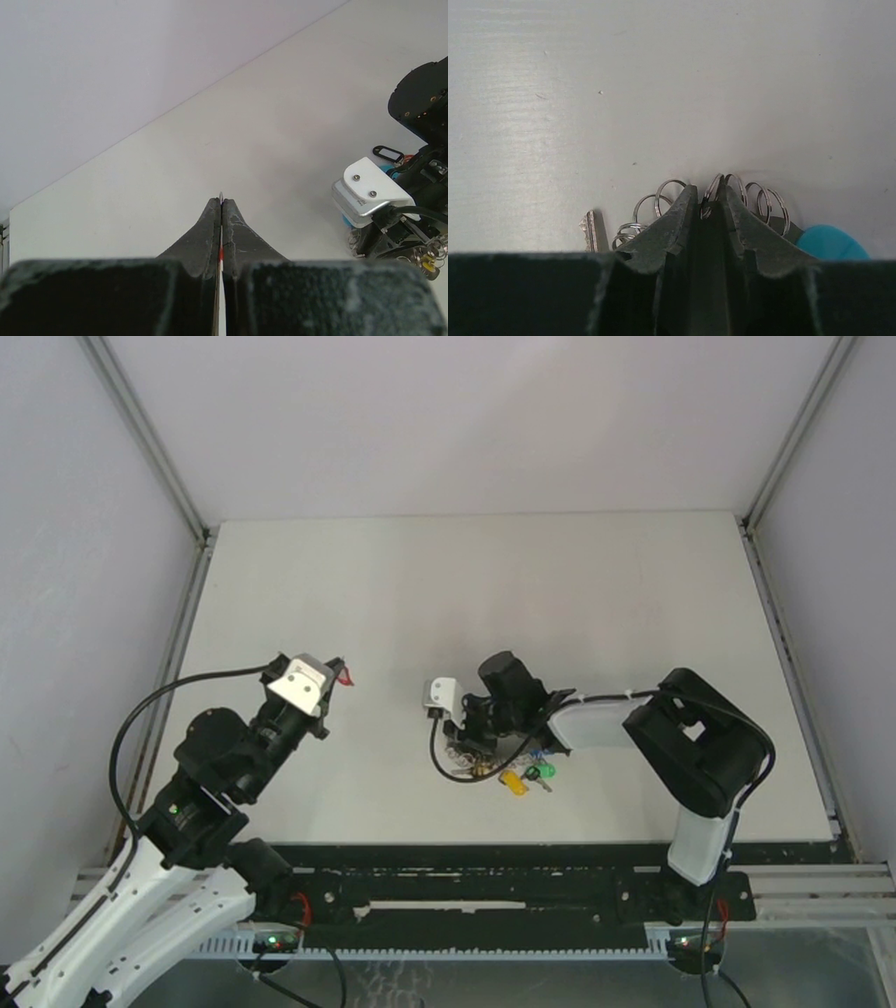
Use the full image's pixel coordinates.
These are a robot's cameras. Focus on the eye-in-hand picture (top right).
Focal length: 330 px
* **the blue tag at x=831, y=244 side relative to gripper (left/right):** right
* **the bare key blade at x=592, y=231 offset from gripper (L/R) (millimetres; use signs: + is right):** -54
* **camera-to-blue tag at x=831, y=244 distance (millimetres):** 150
